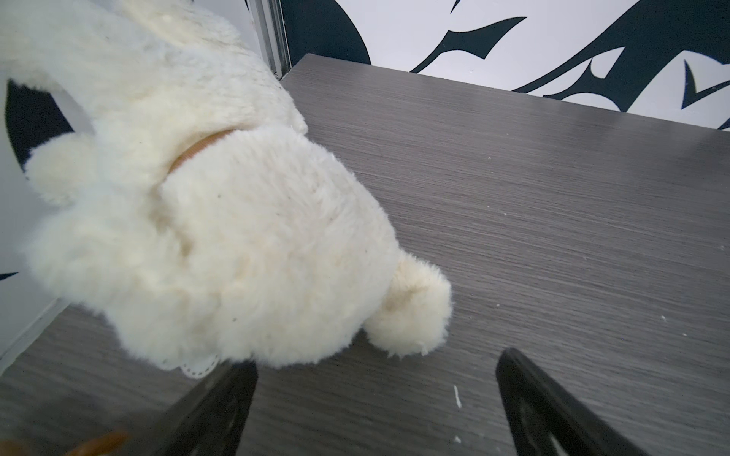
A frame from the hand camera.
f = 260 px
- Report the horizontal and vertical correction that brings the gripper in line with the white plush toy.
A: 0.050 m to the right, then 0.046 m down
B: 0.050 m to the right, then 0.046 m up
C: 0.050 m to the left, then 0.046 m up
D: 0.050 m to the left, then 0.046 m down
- C
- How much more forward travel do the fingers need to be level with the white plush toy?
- 0.010 m
